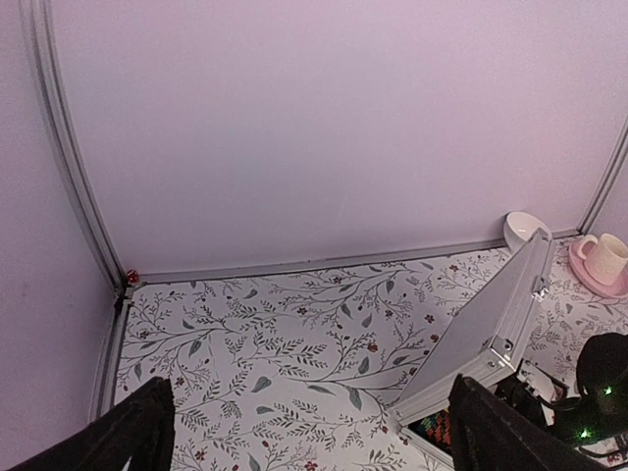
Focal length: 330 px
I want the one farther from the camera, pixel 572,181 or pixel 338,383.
Pixel 572,181
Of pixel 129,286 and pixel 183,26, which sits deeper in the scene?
Pixel 129,286
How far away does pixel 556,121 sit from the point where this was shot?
52.7 centimetres
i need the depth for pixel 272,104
43.9 centimetres
